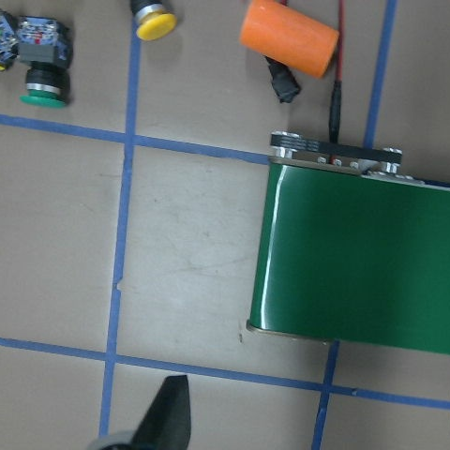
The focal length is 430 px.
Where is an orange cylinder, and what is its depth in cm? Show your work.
Position in the image: (277, 32)
Edges: (246, 17), (331, 56)
Size in pixels = sqrt((331 - 246)^2 + (56 - 17)^2) = 94 px
Actual size ≈ 8.1 cm
Depth = focal length * actual size / size in pixels = 430 * 8.1 / 94 = 37.1 cm
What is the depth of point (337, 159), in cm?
38.2
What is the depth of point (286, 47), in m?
0.386
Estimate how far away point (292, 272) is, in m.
0.390
